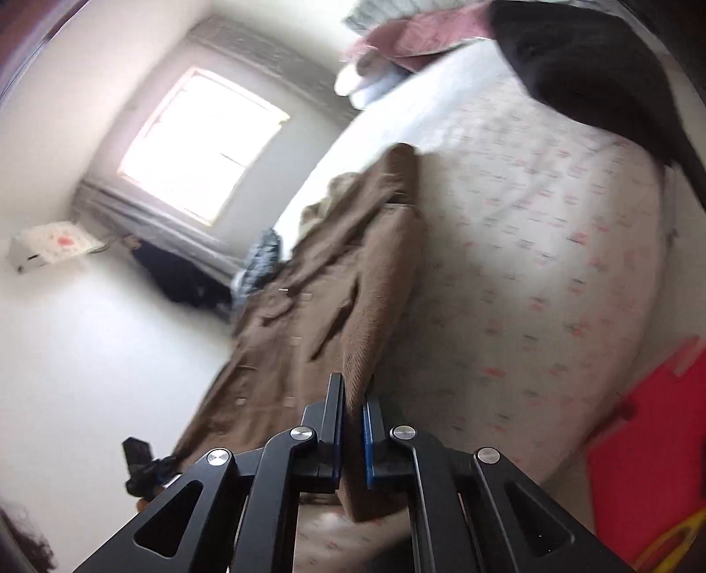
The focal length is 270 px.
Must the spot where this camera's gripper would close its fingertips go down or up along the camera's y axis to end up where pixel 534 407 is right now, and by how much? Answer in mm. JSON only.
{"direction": "down", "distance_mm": 31}

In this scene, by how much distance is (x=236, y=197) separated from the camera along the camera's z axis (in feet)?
7.628

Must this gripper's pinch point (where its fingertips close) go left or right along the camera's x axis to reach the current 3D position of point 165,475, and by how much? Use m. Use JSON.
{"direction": "left", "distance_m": 0.352}

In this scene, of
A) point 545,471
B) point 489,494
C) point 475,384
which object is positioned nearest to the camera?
point 489,494

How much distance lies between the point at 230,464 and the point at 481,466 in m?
0.071

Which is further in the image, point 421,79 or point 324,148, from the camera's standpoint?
point 324,148

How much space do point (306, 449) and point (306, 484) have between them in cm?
1.2

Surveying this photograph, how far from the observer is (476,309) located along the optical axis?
221mm

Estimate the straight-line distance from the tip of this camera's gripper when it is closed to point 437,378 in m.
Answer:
0.119

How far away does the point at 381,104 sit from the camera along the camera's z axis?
1149mm

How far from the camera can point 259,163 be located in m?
2.290

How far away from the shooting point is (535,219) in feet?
0.664

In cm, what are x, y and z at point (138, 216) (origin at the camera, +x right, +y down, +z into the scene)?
(-200.0, -82.5, 181.1)

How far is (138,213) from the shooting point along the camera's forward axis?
183.2cm

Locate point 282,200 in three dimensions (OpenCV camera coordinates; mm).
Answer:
(-726, -1046, 2494)

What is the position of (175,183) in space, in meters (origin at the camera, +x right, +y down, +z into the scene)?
(-1.824, -1.246, 2.116)

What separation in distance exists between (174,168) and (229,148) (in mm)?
621

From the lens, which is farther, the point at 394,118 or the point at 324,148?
the point at 324,148

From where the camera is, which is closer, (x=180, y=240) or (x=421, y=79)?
(x=421, y=79)

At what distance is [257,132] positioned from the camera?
2233 millimetres

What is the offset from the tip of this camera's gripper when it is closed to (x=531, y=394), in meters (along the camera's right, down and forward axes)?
(0.121, 0.025, 0.023)

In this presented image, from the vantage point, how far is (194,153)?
6.835 ft

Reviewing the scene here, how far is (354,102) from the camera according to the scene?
5.060ft

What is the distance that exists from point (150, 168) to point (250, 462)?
124.45 inches

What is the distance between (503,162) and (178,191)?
290.4cm

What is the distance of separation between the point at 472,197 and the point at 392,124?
26.59 inches

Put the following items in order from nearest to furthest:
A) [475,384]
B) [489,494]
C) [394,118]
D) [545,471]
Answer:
[489,494] → [545,471] → [475,384] → [394,118]
